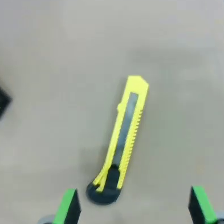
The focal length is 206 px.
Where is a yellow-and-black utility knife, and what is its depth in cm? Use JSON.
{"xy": [121, 142], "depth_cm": 21.8}
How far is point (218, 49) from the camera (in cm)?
21.3
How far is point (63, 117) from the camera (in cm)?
21.0
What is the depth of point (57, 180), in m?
0.222
